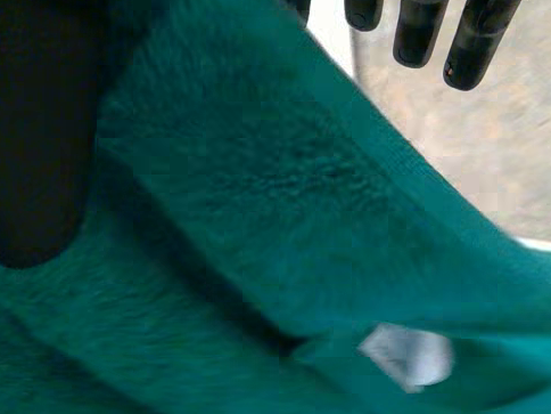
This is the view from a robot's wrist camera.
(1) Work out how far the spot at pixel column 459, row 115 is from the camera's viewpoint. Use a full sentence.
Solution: Relative to the camera, the spot at pixel column 459, row 115 sits at a depth of 64.3 centimetres.
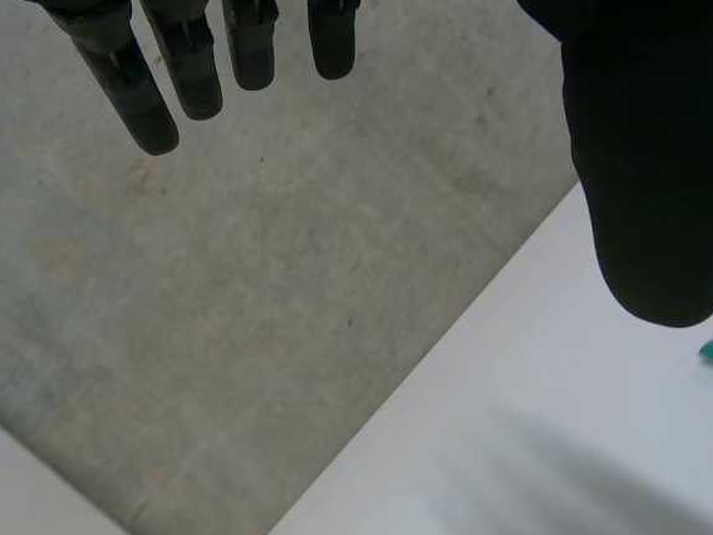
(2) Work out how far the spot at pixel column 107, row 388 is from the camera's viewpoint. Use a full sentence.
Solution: Relative to the camera, the spot at pixel column 107, row 388 sits at a depth of 57.8 centimetres.
